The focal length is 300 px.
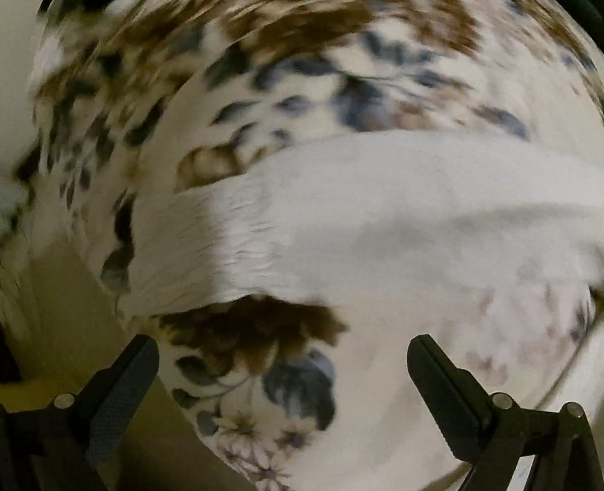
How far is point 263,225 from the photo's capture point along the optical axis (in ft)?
0.588

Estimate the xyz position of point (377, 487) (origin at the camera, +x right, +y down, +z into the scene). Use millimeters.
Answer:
(57, 169, 156)

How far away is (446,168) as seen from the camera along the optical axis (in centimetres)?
17.3

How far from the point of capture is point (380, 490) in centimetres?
15.5

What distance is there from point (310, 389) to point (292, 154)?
15.1cm

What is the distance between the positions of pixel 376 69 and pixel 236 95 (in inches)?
4.15

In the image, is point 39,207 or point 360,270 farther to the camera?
point 39,207

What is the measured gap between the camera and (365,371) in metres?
0.173

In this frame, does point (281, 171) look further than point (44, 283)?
No

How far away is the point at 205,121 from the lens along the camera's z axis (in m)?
0.195

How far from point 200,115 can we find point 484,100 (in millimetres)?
222

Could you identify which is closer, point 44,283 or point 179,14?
point 179,14

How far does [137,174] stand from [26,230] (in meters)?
0.876

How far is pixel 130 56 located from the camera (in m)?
0.213

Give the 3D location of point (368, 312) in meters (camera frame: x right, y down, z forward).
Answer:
(0.040, 0.039, 0.173)

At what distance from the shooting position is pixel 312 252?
17.3cm

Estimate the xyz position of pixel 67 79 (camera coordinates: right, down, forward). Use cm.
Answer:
(-25.3, -18.5, 21.6)

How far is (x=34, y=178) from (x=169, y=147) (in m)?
0.943

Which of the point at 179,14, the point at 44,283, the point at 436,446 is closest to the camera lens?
the point at 436,446

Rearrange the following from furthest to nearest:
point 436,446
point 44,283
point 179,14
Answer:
point 44,283
point 179,14
point 436,446

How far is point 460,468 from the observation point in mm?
148

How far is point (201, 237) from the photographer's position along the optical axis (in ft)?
0.605

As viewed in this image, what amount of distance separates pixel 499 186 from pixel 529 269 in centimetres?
6.0
